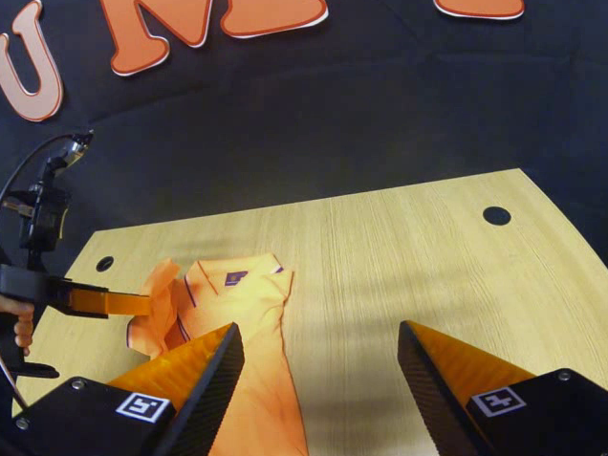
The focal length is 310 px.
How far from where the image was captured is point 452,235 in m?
0.450

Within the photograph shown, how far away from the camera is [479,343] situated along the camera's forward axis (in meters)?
0.294

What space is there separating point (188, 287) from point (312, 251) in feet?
0.732

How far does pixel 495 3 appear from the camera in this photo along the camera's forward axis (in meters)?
0.260

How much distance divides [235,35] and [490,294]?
536mm

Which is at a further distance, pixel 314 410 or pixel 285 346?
pixel 285 346

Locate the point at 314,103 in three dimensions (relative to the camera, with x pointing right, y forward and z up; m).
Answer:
(0.015, 0.444, 0.221)

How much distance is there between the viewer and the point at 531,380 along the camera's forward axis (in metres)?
0.069

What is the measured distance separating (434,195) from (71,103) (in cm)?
73.7

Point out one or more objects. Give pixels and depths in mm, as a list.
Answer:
- shirt (262, 424): 271 mm

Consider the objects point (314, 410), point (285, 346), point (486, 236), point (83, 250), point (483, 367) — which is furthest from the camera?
point (83, 250)

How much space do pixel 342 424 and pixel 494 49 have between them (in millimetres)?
610

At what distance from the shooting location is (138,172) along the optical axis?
560mm

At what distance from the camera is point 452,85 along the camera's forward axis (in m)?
0.396

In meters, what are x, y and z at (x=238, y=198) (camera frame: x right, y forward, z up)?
(-0.136, 0.622, 0.068)

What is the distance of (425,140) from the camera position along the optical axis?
49.2 centimetres

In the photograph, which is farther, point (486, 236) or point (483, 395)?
point (486, 236)

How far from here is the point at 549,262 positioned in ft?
1.117
